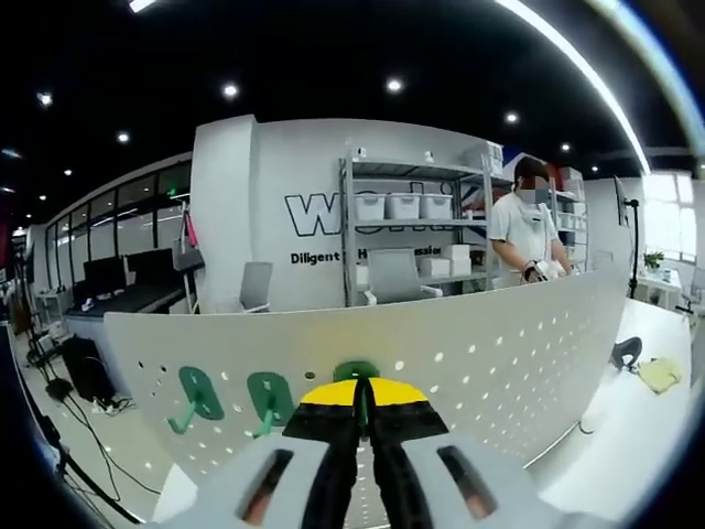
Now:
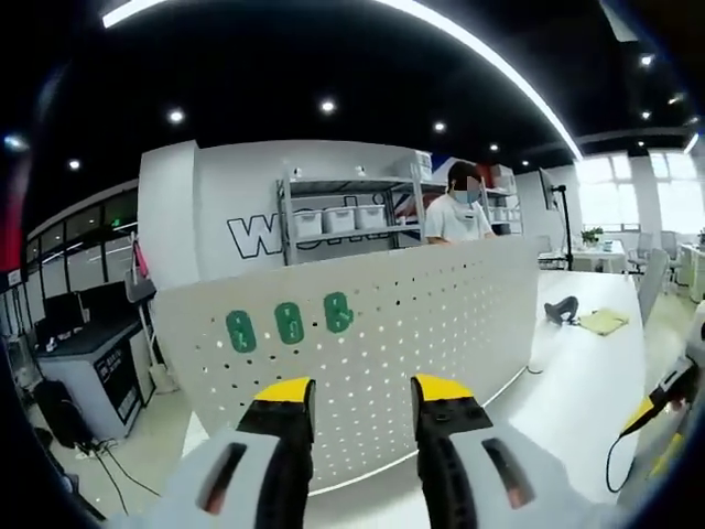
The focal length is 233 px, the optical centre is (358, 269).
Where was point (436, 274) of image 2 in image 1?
[533, 334]
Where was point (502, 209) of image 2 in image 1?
[570, 216]
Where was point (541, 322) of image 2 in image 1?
[602, 362]
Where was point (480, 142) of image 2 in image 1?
[553, 140]
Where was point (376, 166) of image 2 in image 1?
[445, 153]
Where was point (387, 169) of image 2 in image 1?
[457, 157]
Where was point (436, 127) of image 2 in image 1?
[508, 118]
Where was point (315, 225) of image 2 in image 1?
[377, 209]
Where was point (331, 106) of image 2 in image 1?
[397, 86]
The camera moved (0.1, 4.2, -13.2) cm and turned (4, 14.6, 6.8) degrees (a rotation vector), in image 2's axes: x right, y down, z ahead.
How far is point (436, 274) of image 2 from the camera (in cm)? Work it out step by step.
In image 1: (533, 334)
Lens distortion: too large to triangulate
Depth by eye ~ 30.6 cm
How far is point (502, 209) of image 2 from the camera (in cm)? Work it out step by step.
In image 1: (570, 216)
Lens distortion: too large to triangulate
Depth by eye ~ 355.2 cm
